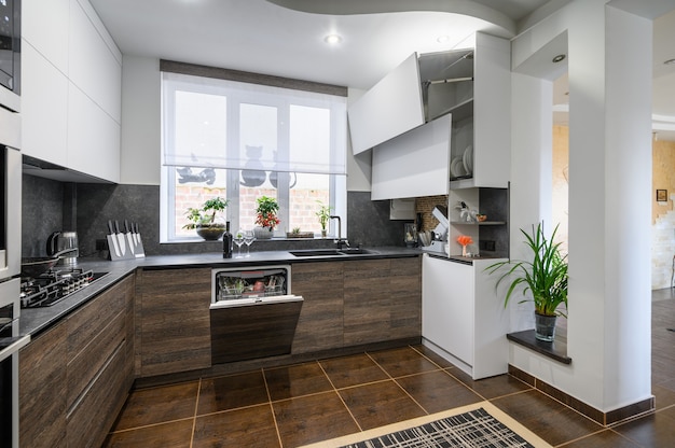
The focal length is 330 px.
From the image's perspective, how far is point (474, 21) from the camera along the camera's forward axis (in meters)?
2.32

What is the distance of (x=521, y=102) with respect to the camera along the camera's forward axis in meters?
2.59

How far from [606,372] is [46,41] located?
11.3 ft

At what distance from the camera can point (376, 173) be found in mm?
3627

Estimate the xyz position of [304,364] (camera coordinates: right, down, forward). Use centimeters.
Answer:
(-27, 117, 271)

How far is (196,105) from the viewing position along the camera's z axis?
3.11m

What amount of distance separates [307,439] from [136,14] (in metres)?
2.99

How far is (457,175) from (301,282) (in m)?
1.63

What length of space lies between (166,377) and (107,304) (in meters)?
0.95

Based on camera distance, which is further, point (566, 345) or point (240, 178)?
point (240, 178)

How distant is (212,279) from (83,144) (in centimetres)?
120

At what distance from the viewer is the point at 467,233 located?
2814 millimetres

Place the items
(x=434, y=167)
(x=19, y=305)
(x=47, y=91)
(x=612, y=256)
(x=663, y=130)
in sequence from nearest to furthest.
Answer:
(x=19, y=305) < (x=47, y=91) < (x=612, y=256) < (x=434, y=167) < (x=663, y=130)

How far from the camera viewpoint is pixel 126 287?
6.79 feet

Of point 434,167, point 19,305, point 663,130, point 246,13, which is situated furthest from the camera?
point 663,130

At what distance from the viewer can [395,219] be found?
3760 millimetres

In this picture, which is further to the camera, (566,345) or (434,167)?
(434,167)

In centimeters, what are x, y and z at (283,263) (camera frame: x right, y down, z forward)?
(-43, 31, 261)

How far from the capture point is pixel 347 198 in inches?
143

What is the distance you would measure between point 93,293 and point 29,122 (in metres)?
0.81

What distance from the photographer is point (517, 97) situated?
2.58m

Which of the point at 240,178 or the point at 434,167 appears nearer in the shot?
the point at 434,167

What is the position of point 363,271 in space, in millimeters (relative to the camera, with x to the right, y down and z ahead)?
(232, 421, 2865)
